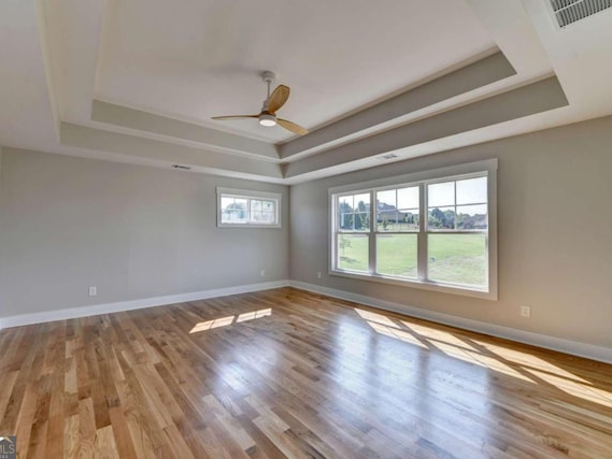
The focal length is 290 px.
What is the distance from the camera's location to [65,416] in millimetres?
1913

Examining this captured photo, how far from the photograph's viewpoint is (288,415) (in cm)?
201

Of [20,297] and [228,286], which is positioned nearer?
[20,297]

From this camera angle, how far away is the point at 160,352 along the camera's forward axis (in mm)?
3012

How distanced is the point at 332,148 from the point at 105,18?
3431mm

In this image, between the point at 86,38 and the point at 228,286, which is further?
the point at 228,286

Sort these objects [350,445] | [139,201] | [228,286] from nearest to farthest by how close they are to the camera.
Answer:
[350,445] < [139,201] < [228,286]

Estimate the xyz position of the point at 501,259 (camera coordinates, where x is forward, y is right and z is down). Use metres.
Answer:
(3.64, 2.35, 0.36)

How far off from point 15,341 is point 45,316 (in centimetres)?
75

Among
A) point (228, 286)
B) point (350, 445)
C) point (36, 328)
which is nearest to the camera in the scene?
point (350, 445)

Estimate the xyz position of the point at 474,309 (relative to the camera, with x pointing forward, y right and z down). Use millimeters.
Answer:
(3848, 2150, 1018)

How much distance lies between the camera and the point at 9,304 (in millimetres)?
3638

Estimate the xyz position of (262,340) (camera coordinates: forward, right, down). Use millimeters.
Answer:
(3396, -512, 1298)

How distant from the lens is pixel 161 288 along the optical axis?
4889 millimetres

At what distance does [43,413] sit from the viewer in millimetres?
1939

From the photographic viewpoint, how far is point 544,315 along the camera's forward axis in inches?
132

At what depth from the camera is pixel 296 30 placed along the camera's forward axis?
231 cm

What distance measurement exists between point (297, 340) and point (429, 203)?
2.74 metres

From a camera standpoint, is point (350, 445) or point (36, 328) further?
point (36, 328)

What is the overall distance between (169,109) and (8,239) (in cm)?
272

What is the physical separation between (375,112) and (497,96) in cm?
125

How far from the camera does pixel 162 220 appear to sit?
193 inches

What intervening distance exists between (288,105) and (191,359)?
3106mm
